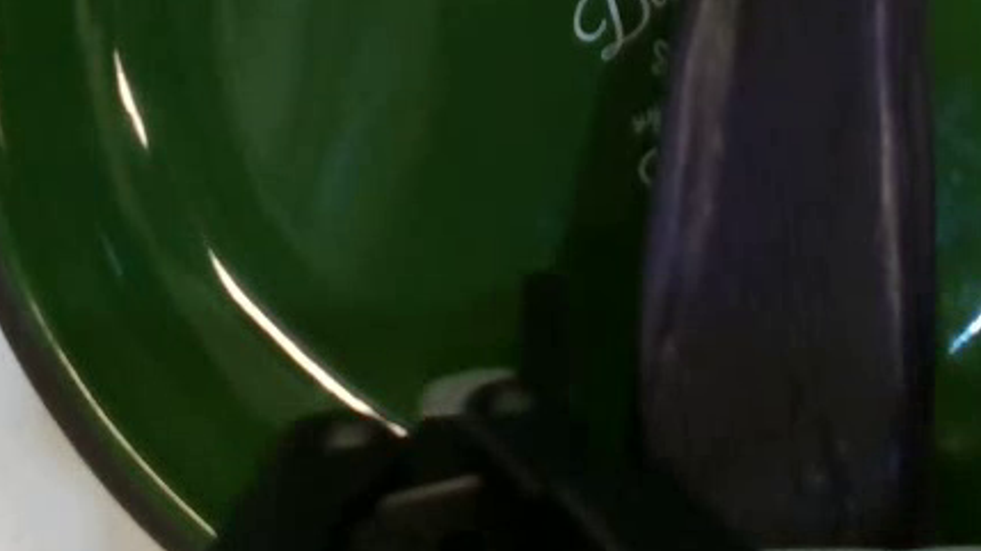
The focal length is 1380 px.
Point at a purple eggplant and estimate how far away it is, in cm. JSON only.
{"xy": [790, 264], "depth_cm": 18.0}
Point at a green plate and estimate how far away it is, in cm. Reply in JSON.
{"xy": [296, 21], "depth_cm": 23.2}
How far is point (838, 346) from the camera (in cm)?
17.6
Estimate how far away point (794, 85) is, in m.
0.187
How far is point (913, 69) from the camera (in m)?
0.190
